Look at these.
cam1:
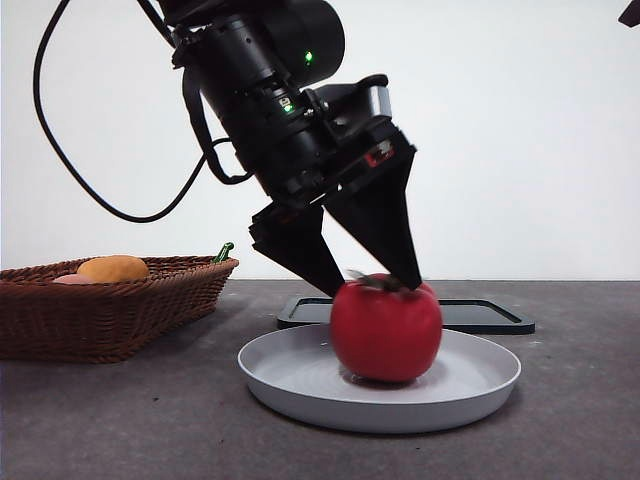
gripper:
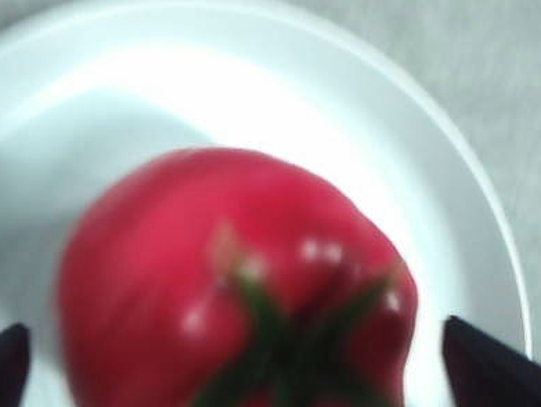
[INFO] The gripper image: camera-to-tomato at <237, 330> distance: 111 millimetres
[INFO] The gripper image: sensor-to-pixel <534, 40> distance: 229 millimetres
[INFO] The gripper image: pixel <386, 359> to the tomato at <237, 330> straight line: 30 millimetres
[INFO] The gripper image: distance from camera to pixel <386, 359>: 121 millimetres
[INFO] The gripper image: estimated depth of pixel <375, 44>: 209 millimetres
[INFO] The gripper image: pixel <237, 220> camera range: 117 millimetres
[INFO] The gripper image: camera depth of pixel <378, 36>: 210 millimetres
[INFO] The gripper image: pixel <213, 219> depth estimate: 116 millimetres
